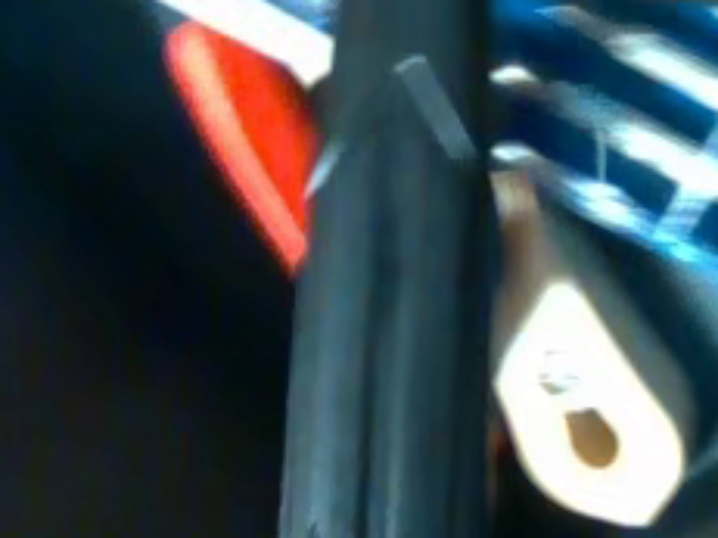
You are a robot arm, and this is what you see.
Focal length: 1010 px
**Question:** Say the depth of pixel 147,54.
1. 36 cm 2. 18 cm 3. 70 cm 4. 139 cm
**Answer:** 2. 18 cm

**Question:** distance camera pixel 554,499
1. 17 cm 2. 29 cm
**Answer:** 1. 17 cm

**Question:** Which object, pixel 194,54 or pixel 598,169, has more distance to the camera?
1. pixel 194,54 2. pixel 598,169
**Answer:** 1. pixel 194,54

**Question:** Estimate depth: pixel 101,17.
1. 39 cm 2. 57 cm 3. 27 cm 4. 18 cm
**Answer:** 4. 18 cm

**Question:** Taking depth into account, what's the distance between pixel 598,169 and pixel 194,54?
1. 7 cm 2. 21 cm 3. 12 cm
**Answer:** 1. 7 cm

